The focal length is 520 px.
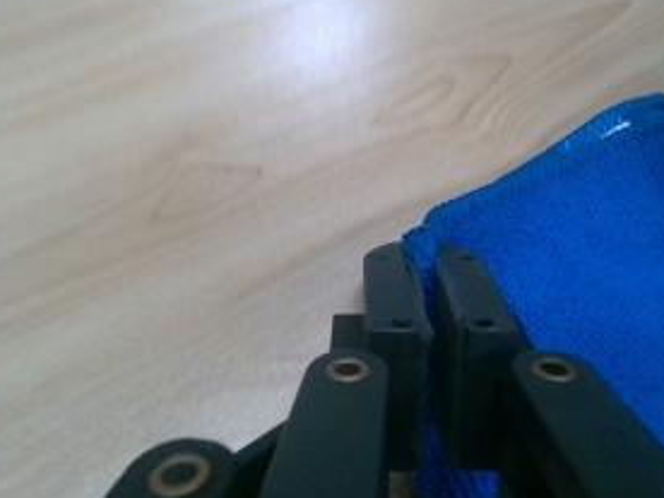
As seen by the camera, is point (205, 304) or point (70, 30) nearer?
point (205, 304)

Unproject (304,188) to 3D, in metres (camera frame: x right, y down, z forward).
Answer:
(-0.007, -0.017, 0.146)

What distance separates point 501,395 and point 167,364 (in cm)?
7.5

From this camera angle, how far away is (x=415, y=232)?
11.8 centimetres

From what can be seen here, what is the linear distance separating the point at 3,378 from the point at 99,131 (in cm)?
7.2

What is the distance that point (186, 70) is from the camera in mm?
168

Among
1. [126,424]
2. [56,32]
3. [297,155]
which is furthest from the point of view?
[56,32]

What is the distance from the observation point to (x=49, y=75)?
164 millimetres

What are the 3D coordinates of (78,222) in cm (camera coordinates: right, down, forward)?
(-6.4, -0.7, 13.6)

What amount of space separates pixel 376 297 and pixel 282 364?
4.1cm

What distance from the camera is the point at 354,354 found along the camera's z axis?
0.074 m

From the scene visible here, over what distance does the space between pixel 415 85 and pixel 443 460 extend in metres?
0.123

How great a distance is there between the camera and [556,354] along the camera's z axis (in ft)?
0.234

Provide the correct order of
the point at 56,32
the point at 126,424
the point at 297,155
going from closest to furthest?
the point at 126,424 < the point at 297,155 < the point at 56,32

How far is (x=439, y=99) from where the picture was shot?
0.551ft

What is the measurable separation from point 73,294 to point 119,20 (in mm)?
103

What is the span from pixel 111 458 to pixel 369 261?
6.5cm

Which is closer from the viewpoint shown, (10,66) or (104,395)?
(104,395)

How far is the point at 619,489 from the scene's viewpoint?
47mm

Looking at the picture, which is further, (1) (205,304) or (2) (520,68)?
(2) (520,68)

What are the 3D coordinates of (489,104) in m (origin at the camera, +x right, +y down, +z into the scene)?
(0.052, -0.047, 0.168)

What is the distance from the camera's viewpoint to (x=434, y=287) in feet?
0.323

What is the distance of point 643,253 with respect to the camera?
12.6cm
